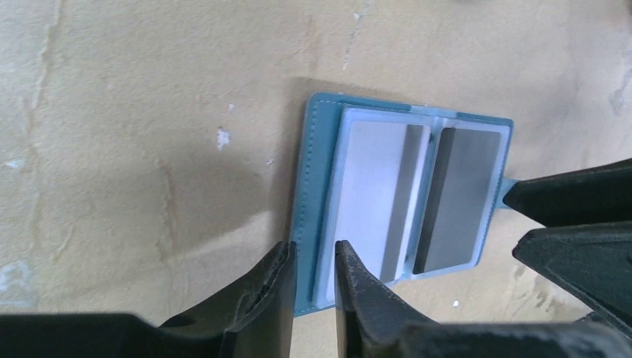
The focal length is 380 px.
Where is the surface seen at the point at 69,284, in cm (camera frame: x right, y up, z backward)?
(-8.7, -3.8, -13.6)

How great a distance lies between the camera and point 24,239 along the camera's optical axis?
126 millimetres

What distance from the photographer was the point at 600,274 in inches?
5.17

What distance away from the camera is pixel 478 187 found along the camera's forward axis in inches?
8.71

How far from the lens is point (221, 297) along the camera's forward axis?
0.09 metres

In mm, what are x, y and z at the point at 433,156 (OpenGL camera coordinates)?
(61, 12, -192)

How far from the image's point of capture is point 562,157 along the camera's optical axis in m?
0.29

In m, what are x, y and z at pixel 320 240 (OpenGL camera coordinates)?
(0.002, -0.028, -0.173)

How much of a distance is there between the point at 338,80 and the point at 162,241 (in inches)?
3.91

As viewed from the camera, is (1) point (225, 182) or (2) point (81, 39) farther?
(1) point (225, 182)

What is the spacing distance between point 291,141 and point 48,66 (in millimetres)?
87

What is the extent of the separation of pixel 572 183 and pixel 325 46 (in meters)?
0.12

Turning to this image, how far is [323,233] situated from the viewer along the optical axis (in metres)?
0.17

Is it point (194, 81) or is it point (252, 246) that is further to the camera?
point (252, 246)

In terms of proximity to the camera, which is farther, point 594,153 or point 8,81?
point 594,153

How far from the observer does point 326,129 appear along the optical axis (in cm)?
16.1

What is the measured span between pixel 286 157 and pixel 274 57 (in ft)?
0.14

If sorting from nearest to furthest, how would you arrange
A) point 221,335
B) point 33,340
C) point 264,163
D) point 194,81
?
1. point 33,340
2. point 221,335
3. point 194,81
4. point 264,163

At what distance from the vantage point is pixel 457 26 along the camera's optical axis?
19.5cm

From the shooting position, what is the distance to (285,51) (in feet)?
0.50

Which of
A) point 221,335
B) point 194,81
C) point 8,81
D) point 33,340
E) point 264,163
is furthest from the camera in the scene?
point 264,163

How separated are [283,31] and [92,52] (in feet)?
0.22

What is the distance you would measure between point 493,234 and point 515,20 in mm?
145
